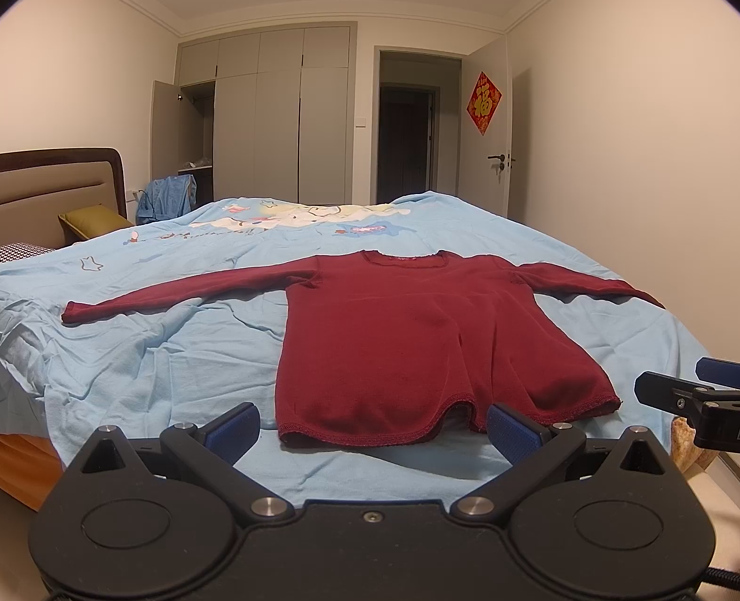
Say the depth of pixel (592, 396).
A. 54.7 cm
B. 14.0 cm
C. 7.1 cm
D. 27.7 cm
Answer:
D
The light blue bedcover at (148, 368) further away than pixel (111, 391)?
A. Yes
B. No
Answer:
A
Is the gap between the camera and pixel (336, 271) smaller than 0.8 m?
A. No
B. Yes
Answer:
B
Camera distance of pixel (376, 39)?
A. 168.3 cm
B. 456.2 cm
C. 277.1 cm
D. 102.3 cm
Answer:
C
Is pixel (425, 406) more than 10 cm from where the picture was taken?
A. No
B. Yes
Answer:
B
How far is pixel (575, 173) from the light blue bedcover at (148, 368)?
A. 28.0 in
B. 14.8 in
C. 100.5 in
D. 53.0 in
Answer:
C
